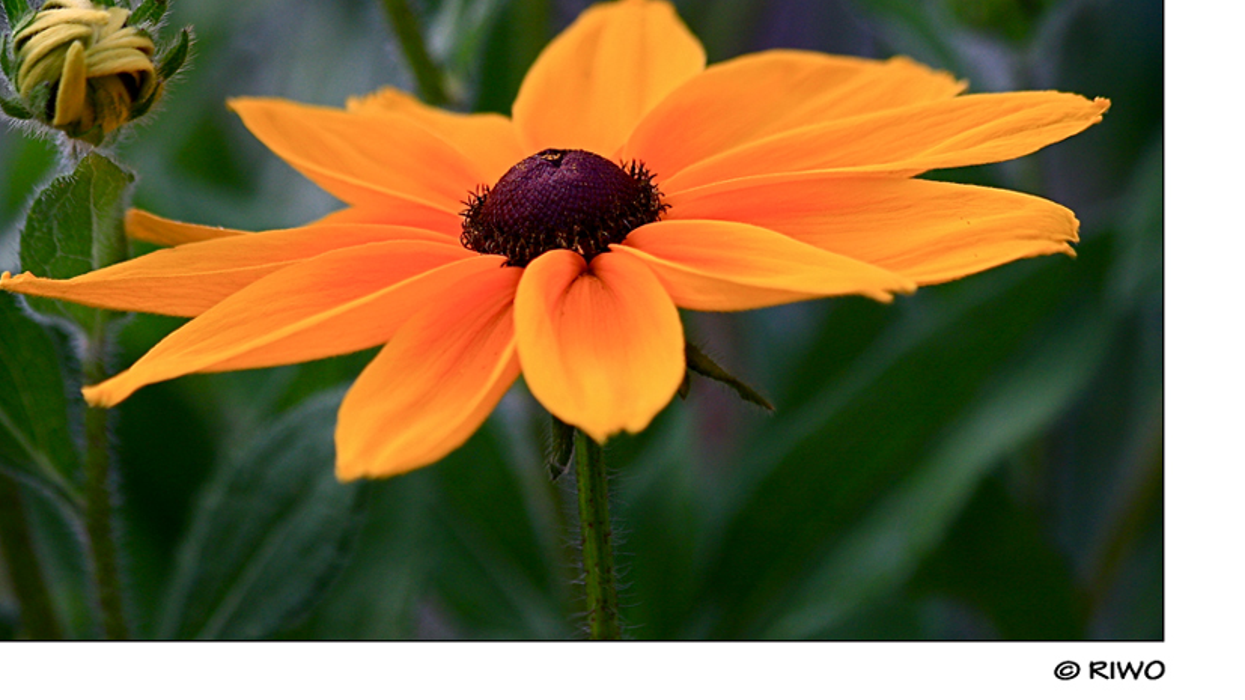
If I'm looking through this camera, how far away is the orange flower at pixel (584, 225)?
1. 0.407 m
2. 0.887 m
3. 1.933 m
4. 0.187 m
4

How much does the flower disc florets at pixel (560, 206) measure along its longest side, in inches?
0.7 in

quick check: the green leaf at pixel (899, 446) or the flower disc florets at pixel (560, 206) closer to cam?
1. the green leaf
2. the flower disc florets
2

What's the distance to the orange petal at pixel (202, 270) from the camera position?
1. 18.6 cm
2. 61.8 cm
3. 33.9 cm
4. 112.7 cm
1

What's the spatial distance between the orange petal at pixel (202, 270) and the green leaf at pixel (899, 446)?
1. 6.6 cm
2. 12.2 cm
2

